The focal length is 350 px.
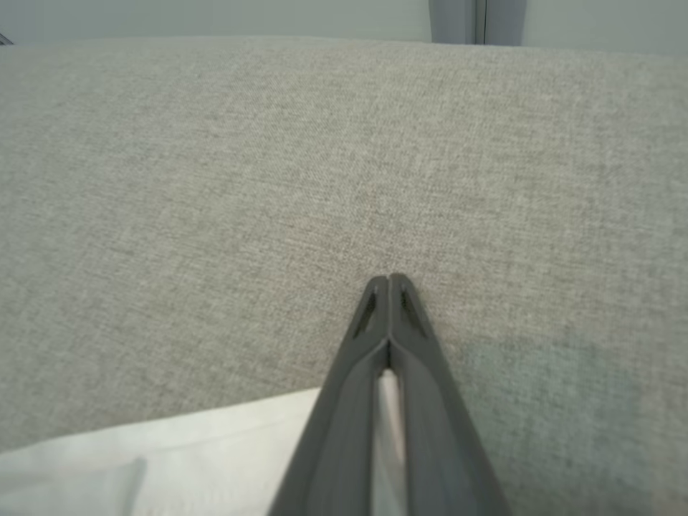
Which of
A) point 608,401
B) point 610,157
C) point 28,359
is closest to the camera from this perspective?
point 608,401

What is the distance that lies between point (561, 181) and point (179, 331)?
0.108m

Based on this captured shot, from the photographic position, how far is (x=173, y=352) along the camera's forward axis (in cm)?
9.5

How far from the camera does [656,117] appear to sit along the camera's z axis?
90 millimetres

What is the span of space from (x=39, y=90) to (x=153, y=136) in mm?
82

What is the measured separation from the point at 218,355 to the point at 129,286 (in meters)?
0.038

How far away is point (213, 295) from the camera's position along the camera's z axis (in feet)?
0.324

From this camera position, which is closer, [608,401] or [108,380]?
[608,401]

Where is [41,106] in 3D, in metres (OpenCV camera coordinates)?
(-0.129, -0.065, 0.157)

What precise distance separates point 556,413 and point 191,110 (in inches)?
5.71

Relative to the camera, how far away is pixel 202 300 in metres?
0.099

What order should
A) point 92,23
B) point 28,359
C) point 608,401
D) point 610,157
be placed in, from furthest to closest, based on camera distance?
1. point 92,23
2. point 28,359
3. point 610,157
4. point 608,401

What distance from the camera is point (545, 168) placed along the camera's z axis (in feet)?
0.294

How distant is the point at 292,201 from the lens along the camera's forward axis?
104 millimetres

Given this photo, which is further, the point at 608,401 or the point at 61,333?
the point at 61,333

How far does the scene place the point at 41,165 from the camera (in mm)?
140

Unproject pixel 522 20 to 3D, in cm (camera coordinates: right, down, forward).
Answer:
(18.6, -24.9, 34.7)

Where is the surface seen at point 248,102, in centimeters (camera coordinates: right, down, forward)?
(-3.3, -5.5, 12.7)

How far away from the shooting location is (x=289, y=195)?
4.16 inches

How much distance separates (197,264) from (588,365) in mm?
101

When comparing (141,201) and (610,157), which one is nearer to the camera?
(610,157)

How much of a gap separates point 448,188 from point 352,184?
27 mm

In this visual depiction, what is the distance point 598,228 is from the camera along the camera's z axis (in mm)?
80
